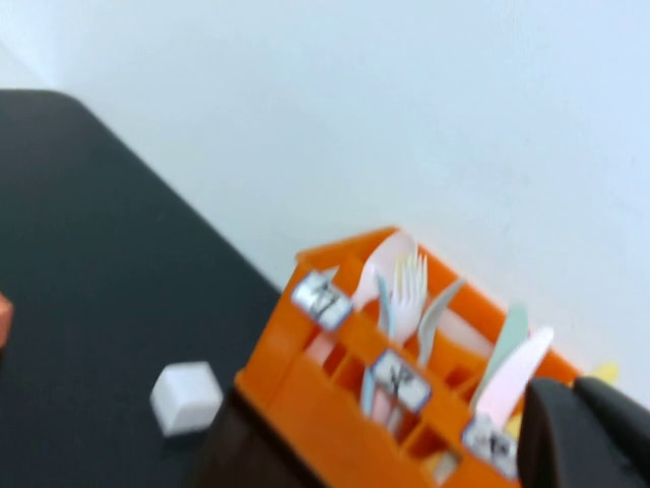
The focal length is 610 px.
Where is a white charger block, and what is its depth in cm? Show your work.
Pixel: (186, 395)
Edge pixels: (152, 403), (222, 391)
Apparent size = sqrt((222 - 152)^2 + (403 - 391)^2) = 71 px
Real size: about 4.8 cm
Distance from the camera = focal length * real size / apparent size = 610 * 4.8 / 71 = 41.2 cm
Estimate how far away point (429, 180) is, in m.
0.498
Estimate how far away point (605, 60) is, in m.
0.406
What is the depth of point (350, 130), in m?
0.528
